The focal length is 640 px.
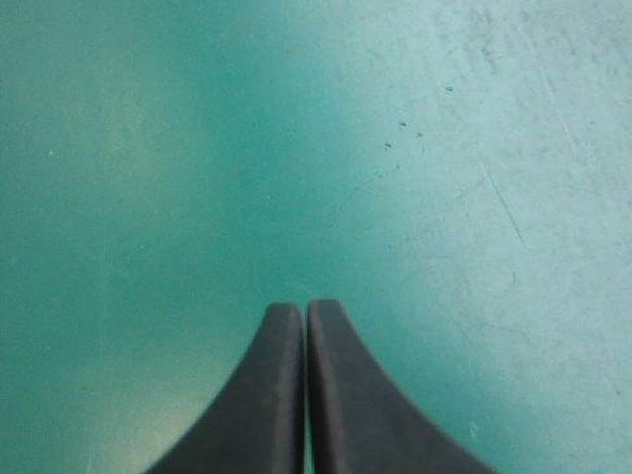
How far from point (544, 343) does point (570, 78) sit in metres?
0.130

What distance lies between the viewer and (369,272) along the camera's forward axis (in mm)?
318

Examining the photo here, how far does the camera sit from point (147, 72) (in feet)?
1.195

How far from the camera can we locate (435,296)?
0.310m

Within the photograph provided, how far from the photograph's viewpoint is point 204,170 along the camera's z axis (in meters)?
0.344

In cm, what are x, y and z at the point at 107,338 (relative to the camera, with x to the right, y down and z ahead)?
(-10.8, 5.2, 33.6)

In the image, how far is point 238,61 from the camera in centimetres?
35.4

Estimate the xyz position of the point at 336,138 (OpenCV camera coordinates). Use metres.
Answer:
(0.011, -0.052, 0.334)

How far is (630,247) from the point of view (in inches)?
11.78

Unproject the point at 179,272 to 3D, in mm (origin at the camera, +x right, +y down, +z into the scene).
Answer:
(-71, 18, 336)

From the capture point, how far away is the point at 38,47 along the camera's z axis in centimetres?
38.3

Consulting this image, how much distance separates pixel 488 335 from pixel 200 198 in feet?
0.525

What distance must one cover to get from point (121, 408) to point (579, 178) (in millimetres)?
250

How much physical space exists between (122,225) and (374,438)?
0.294 metres

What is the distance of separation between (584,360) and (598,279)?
3.6 centimetres

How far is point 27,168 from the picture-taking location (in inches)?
14.45

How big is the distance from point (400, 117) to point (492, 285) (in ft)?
0.313

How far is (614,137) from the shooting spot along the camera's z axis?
1.015 ft
